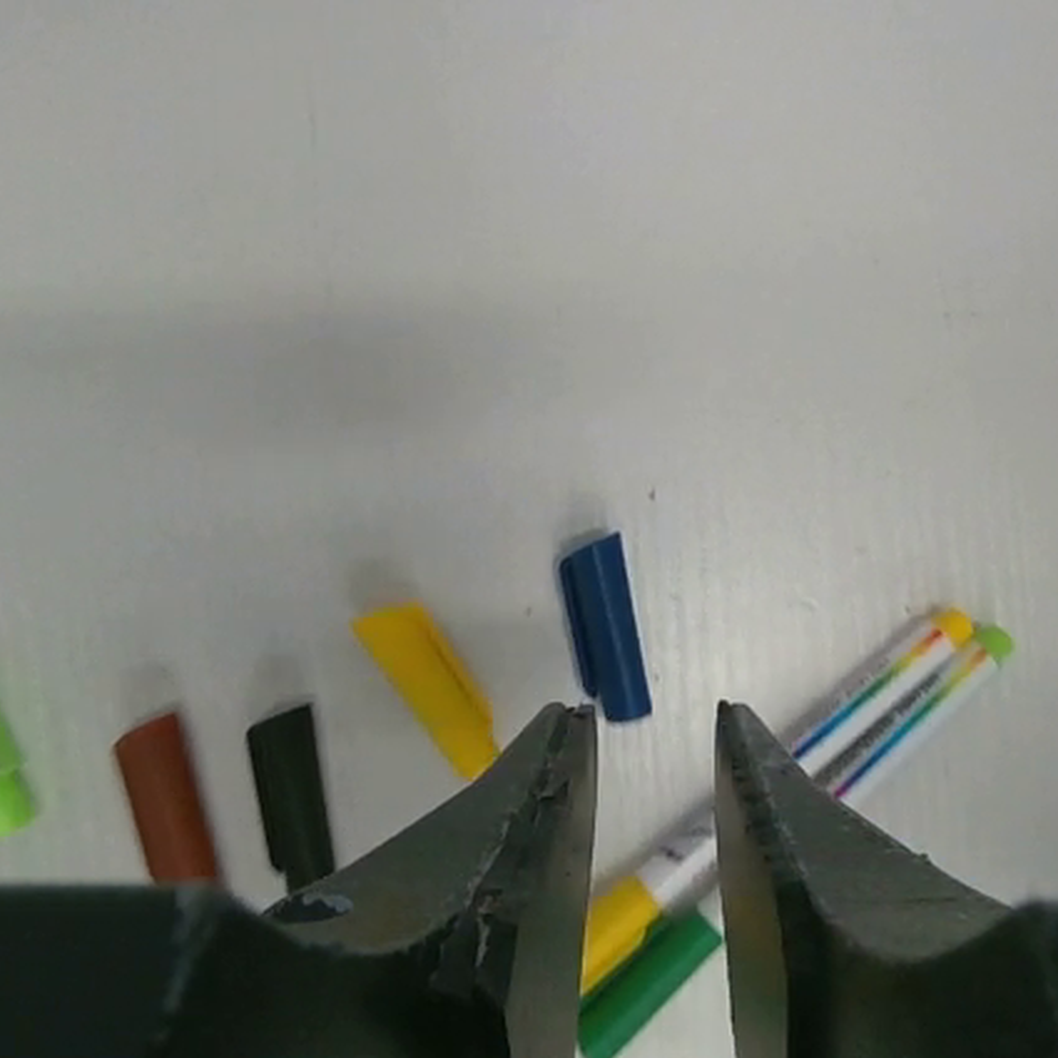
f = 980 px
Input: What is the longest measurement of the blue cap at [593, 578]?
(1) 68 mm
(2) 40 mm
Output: (2) 40 mm
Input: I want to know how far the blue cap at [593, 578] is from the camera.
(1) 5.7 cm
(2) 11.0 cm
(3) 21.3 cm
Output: (3) 21.3 cm
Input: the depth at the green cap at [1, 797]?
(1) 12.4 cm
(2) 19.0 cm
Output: (2) 19.0 cm
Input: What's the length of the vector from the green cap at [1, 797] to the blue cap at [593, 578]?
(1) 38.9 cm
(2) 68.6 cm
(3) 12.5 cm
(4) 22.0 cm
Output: (3) 12.5 cm
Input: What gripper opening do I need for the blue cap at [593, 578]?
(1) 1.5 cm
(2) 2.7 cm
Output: (1) 1.5 cm
